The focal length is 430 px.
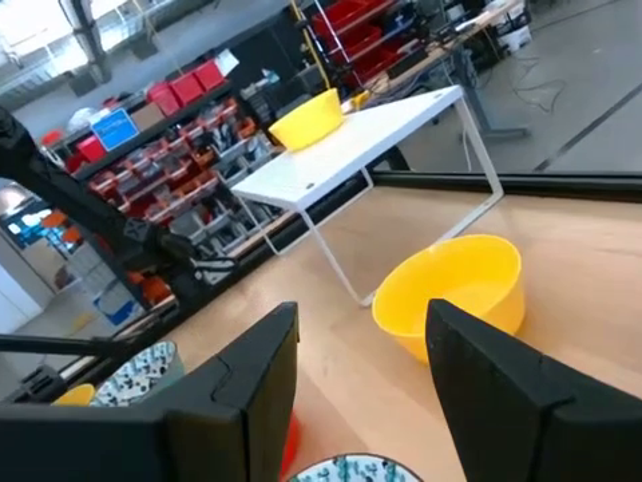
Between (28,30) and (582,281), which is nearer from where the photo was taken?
(582,281)

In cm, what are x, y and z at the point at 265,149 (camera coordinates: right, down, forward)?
(-31.1, -50.9, 240.9)

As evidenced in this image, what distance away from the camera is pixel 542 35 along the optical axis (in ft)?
14.698

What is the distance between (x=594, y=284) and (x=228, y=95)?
2335 mm

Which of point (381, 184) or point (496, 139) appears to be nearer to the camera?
point (381, 184)

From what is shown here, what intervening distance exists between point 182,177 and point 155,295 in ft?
2.893

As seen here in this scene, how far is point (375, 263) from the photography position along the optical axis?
524 millimetres

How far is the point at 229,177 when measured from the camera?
240.2 centimetres

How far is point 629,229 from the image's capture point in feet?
1.120

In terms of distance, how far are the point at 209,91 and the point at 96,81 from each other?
2.432m

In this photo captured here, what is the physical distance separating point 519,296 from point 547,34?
5254 mm

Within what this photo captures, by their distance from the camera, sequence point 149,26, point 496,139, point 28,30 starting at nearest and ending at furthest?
1. point 496,139
2. point 28,30
3. point 149,26

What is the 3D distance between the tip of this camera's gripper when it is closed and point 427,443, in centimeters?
20.4

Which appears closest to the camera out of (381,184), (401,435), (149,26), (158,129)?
(401,435)

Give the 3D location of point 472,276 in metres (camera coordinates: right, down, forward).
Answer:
(0.130, 0.031, 0.373)

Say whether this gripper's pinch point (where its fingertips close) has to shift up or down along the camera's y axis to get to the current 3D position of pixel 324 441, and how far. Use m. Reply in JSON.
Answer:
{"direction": "down", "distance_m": 0.129}

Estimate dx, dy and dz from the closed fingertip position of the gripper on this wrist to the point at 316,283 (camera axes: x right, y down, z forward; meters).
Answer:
(-0.016, 0.036, 0.454)

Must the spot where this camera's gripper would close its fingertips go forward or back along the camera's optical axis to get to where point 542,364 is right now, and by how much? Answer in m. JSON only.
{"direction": "back", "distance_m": 0.039}

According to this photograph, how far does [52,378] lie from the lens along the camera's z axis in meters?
0.470

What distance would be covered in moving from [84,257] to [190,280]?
2404 mm

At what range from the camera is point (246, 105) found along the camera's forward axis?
2.468 meters

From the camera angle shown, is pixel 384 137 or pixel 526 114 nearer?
pixel 384 137

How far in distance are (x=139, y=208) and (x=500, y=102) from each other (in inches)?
118.18

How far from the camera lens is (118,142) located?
2.174 metres

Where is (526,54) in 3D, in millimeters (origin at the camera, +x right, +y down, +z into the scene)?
(2030, -1848, 4289)

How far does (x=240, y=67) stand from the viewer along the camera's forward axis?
4005 mm

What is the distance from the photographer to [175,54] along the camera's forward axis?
160.87 inches
